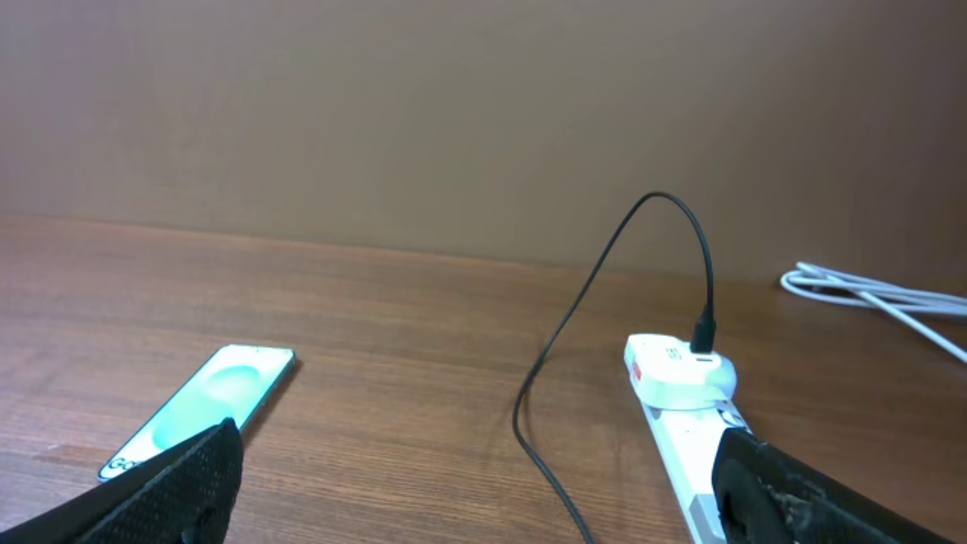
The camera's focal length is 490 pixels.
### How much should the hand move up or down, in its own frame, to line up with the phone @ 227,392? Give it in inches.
It's 6.6 in down in the gripper's frame.

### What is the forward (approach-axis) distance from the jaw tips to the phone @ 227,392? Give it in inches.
9.0 in from the fingertips.

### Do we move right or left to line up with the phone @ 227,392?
Left, I think.

